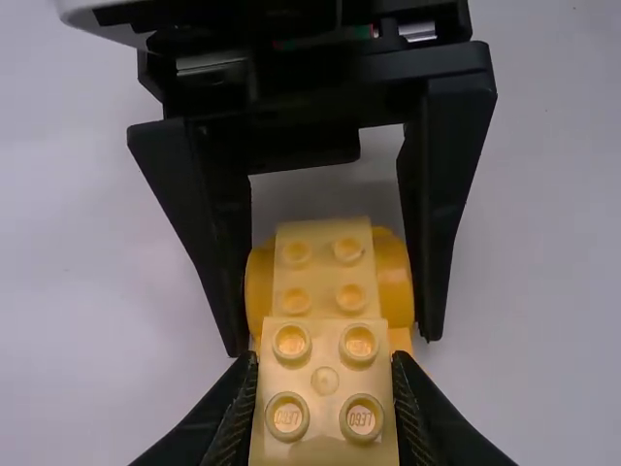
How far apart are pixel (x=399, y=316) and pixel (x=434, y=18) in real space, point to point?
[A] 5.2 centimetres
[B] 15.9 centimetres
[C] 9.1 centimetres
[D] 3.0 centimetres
[C] 9.1 centimetres
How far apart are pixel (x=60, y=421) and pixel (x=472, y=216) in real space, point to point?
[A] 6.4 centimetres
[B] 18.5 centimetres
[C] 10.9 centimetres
[B] 18.5 centimetres
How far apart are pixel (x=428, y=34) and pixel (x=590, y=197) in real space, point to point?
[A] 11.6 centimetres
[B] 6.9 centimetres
[A] 11.6 centimetres
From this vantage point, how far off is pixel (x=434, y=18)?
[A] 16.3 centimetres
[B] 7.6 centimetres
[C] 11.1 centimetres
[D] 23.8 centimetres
[C] 11.1 centimetres
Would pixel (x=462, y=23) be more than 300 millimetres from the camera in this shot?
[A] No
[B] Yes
[A] No
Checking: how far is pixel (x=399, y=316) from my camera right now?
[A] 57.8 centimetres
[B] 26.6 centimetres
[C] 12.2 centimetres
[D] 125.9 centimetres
[C] 12.2 centimetres
